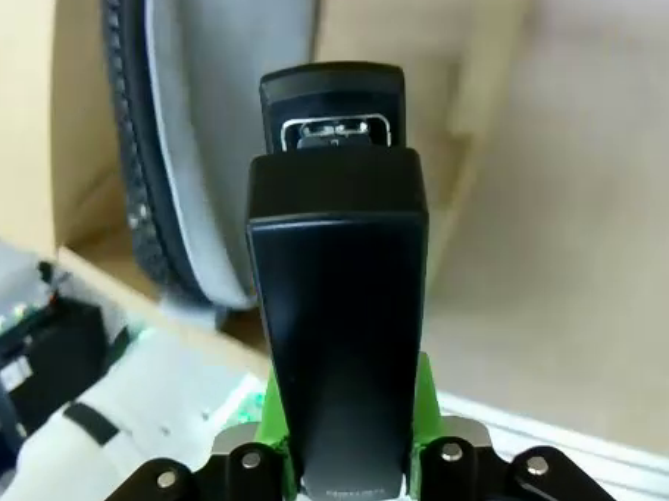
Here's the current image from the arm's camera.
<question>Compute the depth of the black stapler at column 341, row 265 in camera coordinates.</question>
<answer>3.4in</answer>
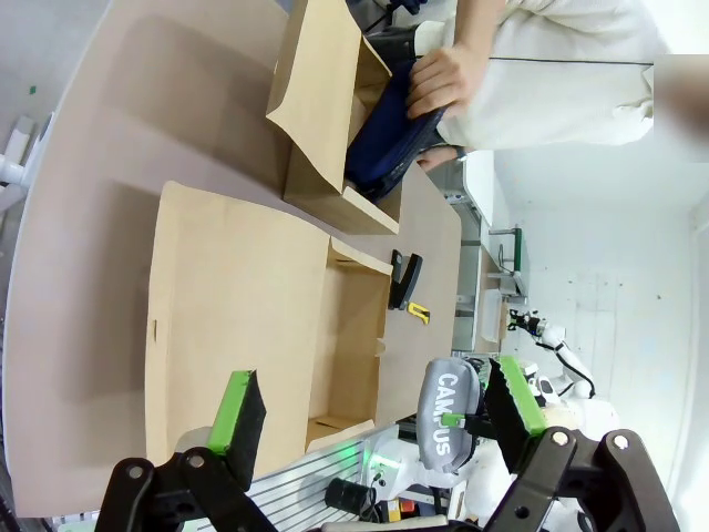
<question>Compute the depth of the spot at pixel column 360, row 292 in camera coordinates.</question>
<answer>24.8in</answer>
